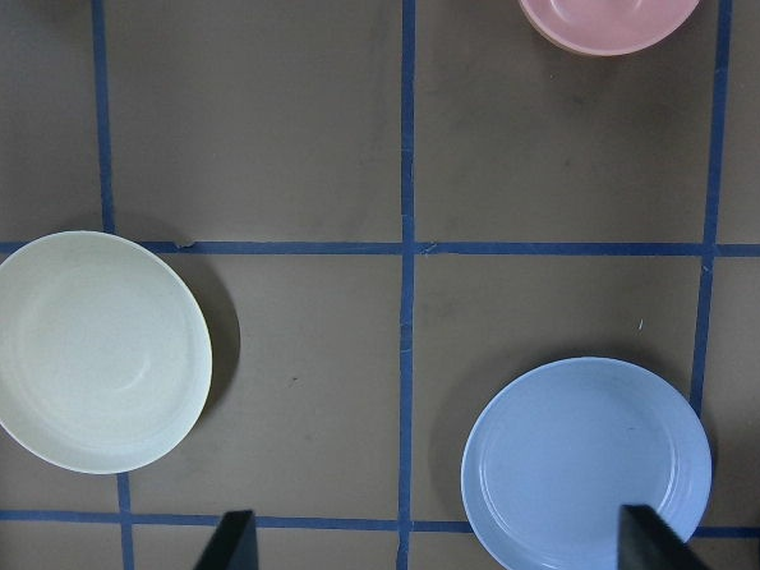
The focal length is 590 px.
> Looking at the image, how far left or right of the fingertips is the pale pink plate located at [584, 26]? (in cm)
13.3 right
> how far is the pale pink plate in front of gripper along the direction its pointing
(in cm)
31.2
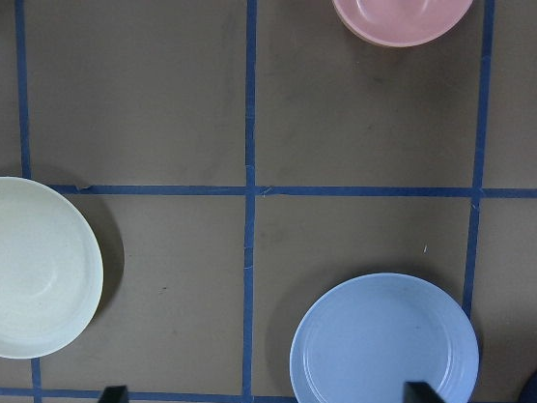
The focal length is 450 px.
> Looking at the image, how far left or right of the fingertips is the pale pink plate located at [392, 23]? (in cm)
15.0 right
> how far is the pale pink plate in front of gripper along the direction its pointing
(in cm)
31.6
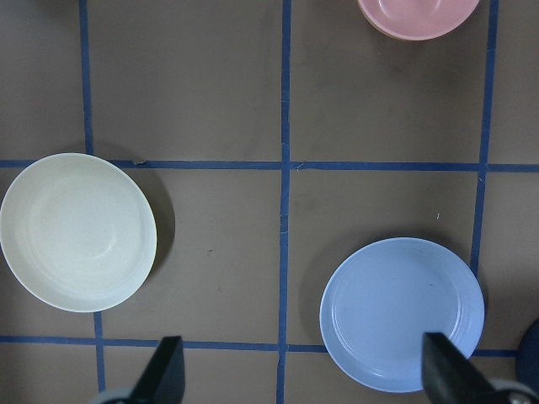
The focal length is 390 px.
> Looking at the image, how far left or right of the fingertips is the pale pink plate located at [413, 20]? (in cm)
14.9 right
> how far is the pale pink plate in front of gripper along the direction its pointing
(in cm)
31.5
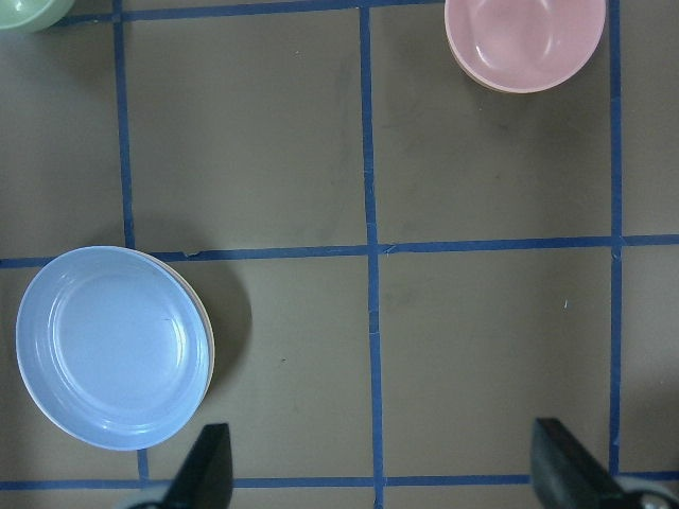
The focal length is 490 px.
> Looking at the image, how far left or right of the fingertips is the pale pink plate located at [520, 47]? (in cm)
15.7 right
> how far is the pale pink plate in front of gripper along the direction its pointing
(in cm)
33.5
